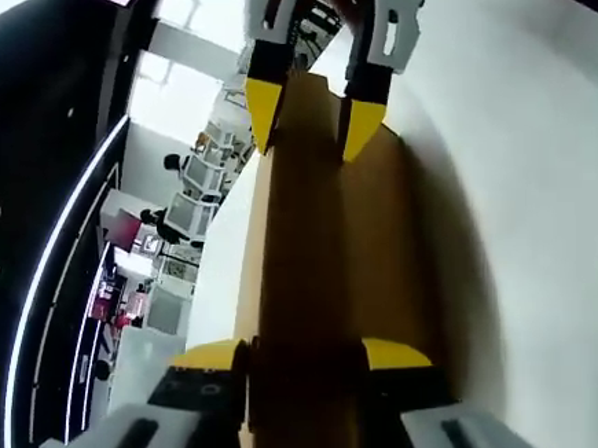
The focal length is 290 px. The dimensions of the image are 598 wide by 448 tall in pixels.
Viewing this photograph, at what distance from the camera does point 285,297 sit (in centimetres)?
12.2

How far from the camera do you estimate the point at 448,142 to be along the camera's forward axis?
223mm

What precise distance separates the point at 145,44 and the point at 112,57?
2.384 ft

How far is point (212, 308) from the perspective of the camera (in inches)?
26.79

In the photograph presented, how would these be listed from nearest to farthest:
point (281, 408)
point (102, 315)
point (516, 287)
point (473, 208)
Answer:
point (281, 408)
point (516, 287)
point (473, 208)
point (102, 315)

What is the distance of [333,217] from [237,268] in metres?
0.490

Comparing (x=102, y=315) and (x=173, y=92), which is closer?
(x=102, y=315)

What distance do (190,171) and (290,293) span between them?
10.707ft

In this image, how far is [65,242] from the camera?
134.28 inches

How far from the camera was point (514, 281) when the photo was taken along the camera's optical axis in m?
0.141

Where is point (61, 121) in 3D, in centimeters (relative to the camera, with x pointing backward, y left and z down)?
(-234.5, 272.7, -115.5)

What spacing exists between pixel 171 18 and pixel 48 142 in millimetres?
2308

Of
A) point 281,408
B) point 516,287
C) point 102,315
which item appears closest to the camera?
point 281,408

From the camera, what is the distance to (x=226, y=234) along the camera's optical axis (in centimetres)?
80.2

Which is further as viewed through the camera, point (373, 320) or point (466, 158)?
point (466, 158)

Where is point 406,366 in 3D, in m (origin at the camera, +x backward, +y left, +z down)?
(-0.088, -0.037, 0.050)

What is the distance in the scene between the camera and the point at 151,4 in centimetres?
269.4

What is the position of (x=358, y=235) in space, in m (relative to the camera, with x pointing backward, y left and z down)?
(-0.168, -0.035, 0.007)

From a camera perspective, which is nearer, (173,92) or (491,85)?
(491,85)

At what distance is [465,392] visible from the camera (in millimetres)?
140

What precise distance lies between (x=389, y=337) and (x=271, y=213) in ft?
0.301

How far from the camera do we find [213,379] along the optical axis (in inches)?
3.08

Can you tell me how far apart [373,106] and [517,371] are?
18.0 cm
